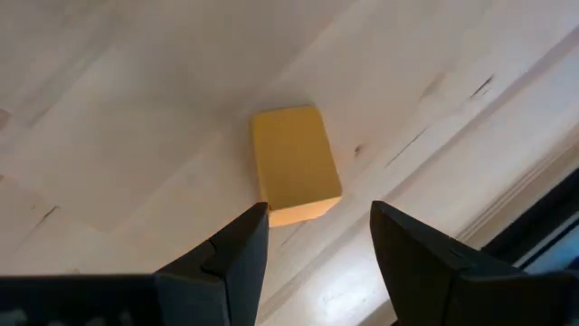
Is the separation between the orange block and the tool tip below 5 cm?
yep
